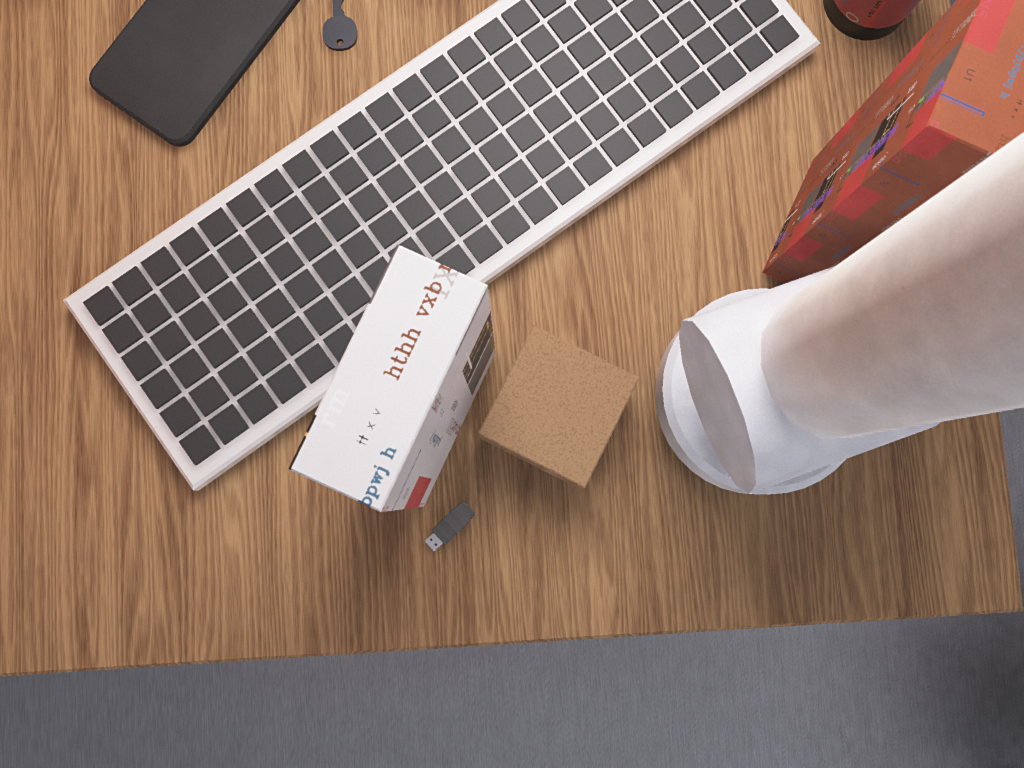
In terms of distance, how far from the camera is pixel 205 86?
0.553 m

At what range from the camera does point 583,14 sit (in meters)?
0.549

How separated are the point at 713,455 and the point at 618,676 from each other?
3.227 feet

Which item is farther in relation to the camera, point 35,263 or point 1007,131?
point 35,263

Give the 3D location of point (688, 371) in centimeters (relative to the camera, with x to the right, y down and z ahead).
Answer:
(8.5, -0.6, 46.4)

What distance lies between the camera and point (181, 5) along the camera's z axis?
1.832 feet

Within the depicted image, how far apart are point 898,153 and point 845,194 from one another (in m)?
0.059

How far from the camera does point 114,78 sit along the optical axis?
55.3cm

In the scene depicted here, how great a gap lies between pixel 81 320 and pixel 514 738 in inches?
41.35

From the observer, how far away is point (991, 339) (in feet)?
0.725

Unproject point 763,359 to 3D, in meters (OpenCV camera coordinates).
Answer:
(0.103, -0.010, 0.393)

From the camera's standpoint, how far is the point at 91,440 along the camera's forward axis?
1.764ft

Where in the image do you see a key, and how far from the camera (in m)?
(339, 29), 0.562 m

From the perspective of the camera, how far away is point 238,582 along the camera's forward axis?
1.735ft

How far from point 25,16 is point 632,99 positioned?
0.360 m

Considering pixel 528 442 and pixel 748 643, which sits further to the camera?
pixel 748 643

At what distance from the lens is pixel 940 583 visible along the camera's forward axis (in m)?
0.529

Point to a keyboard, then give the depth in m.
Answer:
(421, 181), 0.537 m

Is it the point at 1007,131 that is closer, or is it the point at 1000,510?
the point at 1007,131
